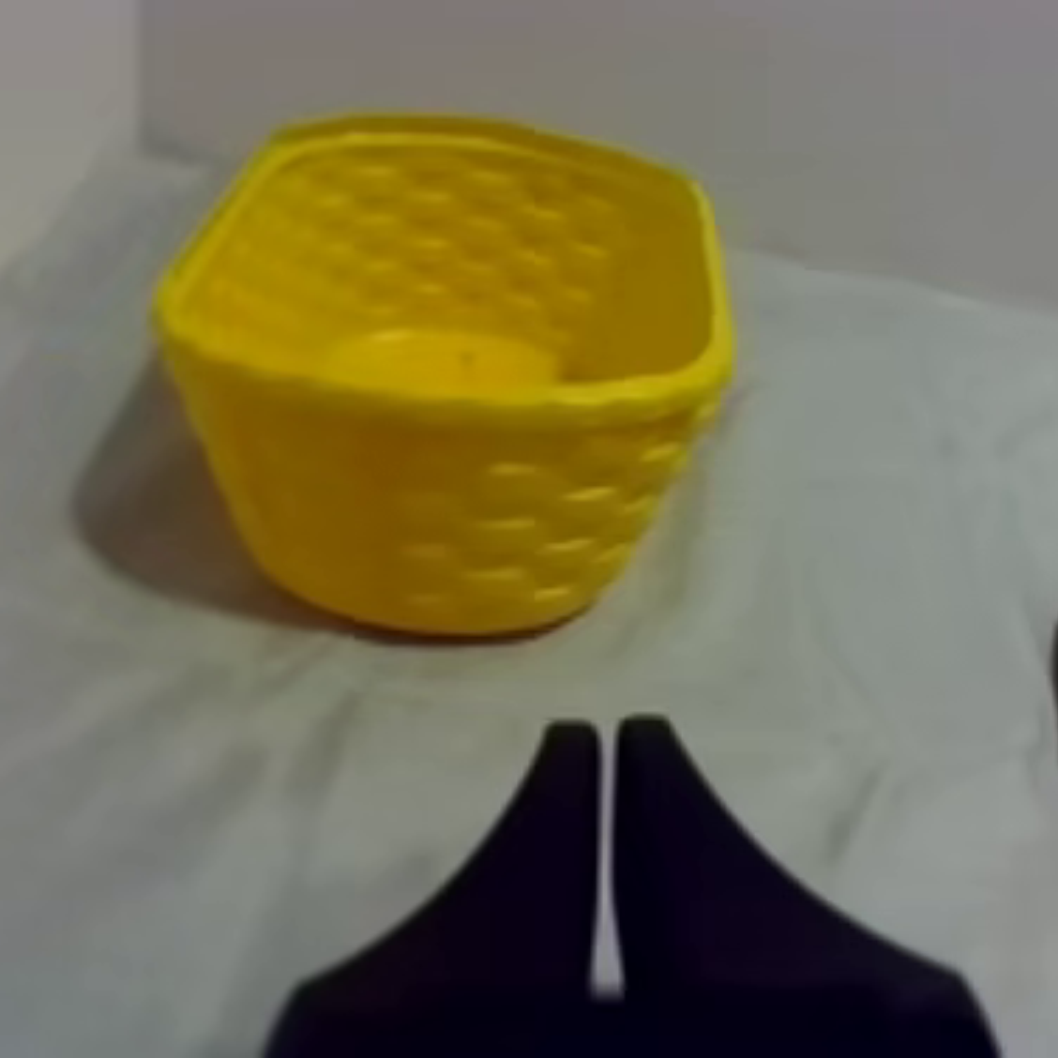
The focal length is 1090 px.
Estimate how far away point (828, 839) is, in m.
0.34
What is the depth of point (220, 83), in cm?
63.5
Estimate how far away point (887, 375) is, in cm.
58.1
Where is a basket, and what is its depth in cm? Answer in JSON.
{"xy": [445, 316], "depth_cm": 52.9}
